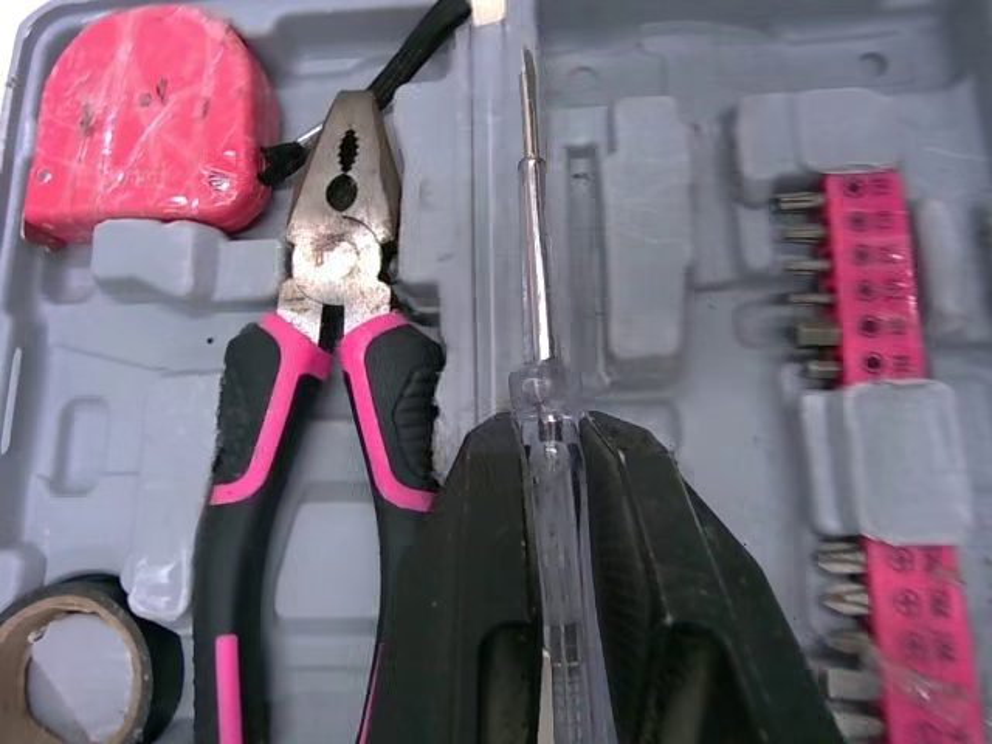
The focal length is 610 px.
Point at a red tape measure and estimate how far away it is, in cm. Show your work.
Pixel: (149, 124)
Edge pixels: (38, 133), (279, 112)
Size in the image = sqrt((279 - 38)^2 + (133 - 112)^2) = 242 px
Physical size: about 5.9 cm
Depth = focal length * physical size / size in the image = 610 * 5.9 / 242 = 14.9 cm
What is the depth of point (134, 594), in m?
0.13
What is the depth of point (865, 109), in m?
0.13
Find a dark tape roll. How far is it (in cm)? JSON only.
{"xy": [76, 667], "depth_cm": 13.5}
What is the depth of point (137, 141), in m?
0.14
